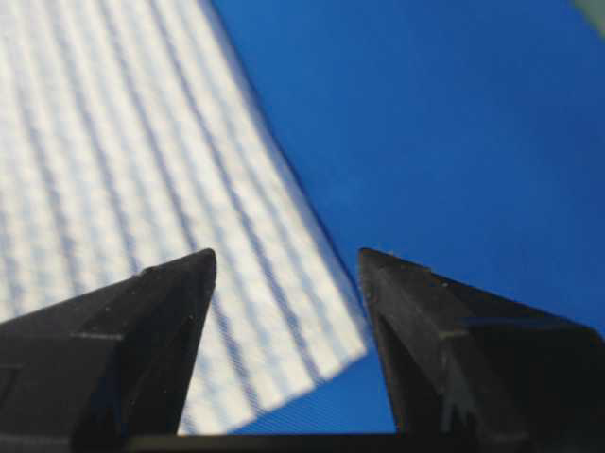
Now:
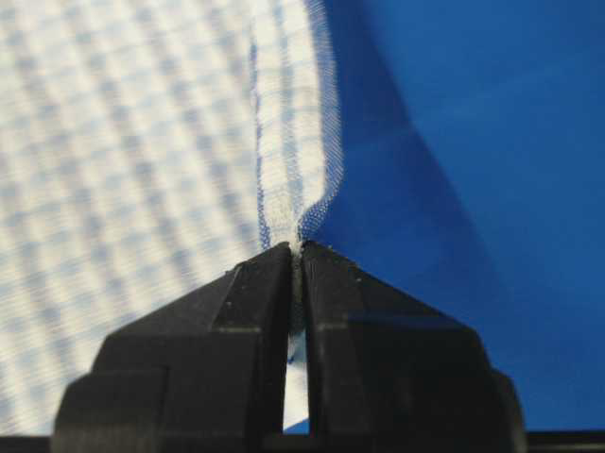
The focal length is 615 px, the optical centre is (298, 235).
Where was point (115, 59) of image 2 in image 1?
[46, 157]
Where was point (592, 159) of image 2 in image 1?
[436, 230]
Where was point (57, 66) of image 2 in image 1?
out of view
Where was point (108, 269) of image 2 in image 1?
hidden
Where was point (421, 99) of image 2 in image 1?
[300, 186]
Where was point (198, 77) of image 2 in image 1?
[115, 171]
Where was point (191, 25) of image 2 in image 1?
[111, 128]
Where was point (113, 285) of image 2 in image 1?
hidden
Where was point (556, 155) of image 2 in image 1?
[408, 228]
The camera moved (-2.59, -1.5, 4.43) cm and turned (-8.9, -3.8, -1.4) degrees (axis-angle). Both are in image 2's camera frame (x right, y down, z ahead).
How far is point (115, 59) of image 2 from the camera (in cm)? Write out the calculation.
Match in image 1: (46, 157)
Lens distortion: small
Corrected for the turn = (46, 157) rotated by (8.9, 3.8, 1.4) degrees = (88, 55)
Parallax in x = 88 − 115 = -27 px
Pixels from centre = 88 − 298 = -210 px
Depth = (focal length × move right − pixels from centre × move ahead) / parallax = (615 × (-2.59) − (-210) × 4.43) / (-27) = (-1592.85 − (-930.3)) / (-27) = -662.55 / (-27) = 24.5 cm
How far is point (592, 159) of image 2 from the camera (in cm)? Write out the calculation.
Match in image 1: (436, 230)
Lens distortion: small
Corrected for the turn = (436, 230) rotated by (8.9, 3.8, 1.4) degrees = (483, 137)
Parallax in x = 483 − 592 = -109 px
Pixels from centre = 483 − 298 = 185 px
Depth = (focal length × move right − pixels from centre × move ahead) / parallax = (615 × (-2.59) − 185 × 4.43) / (-109) = (-1592.85 − 819.55) / (-109) = -2412.4 / (-109) = 22.1 cm
